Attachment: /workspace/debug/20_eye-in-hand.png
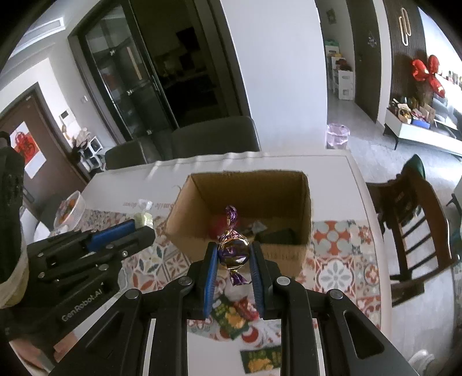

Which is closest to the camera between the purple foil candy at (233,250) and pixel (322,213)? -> the purple foil candy at (233,250)
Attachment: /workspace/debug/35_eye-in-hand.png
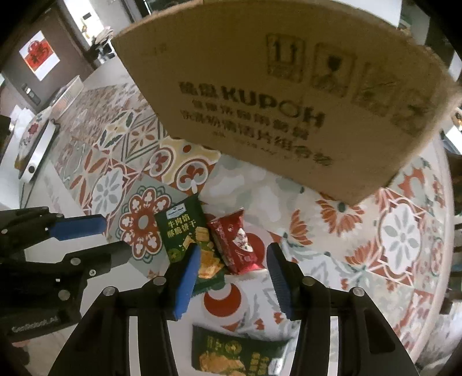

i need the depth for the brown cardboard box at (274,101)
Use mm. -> 87 mm
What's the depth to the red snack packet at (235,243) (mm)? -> 136 mm
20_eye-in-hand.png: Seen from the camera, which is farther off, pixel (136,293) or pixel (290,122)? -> pixel (290,122)
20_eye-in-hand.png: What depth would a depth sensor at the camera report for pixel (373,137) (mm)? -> 1627 mm
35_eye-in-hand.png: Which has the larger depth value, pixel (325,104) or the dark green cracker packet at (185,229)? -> the dark green cracker packet at (185,229)
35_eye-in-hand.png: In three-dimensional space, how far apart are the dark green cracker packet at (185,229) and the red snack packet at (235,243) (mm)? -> 49 mm
